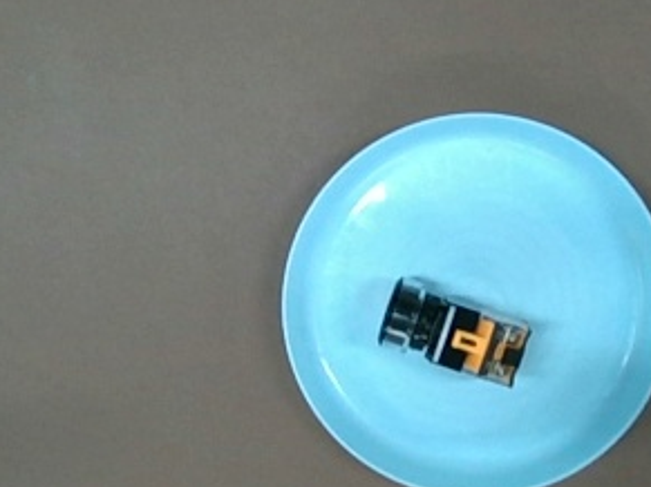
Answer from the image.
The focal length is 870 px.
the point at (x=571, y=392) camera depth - 41.6 centimetres
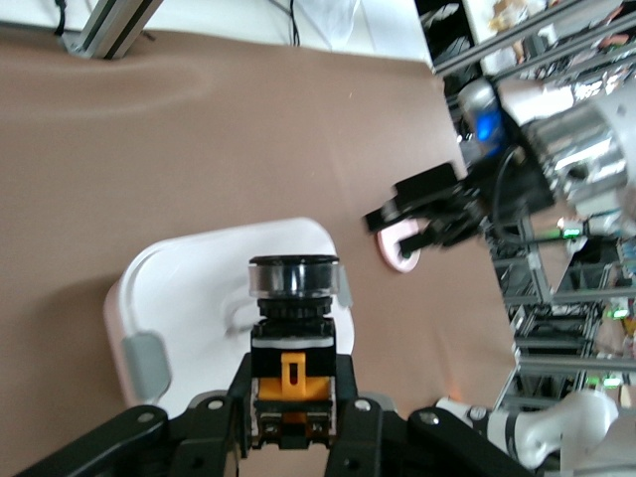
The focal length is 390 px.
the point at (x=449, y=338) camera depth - 115.0 centimetres
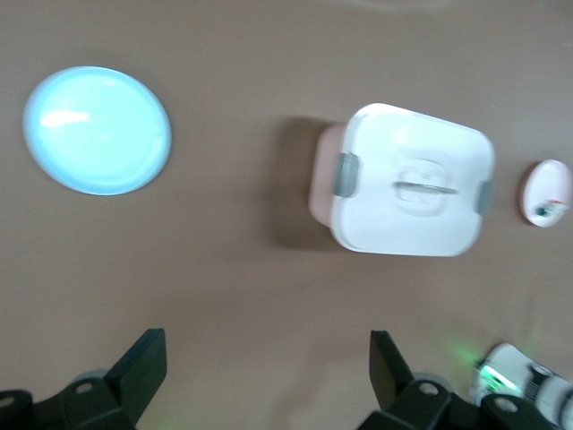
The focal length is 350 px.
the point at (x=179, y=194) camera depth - 58.7 centimetres
